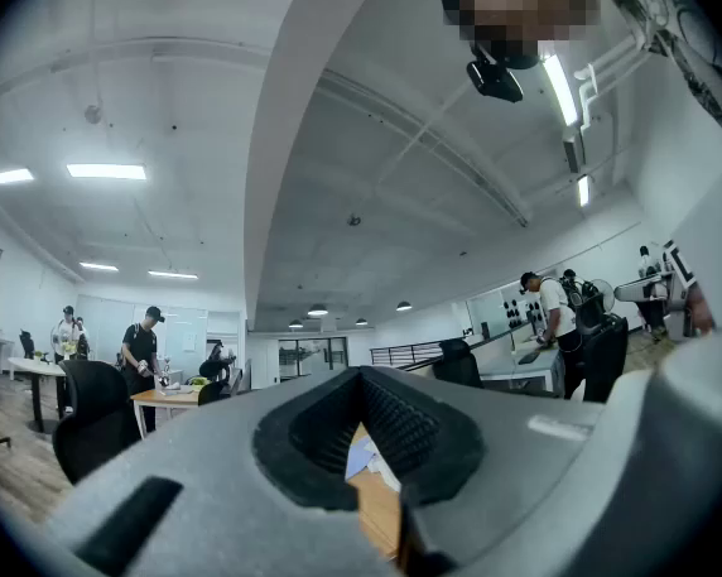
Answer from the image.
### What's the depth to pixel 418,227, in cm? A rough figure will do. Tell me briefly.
408 cm or so.

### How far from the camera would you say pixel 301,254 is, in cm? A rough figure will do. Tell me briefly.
About 448 cm.

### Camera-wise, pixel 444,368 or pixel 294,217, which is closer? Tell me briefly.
Pixel 444,368 is in front.

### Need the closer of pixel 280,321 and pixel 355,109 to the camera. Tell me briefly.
It's pixel 355,109.

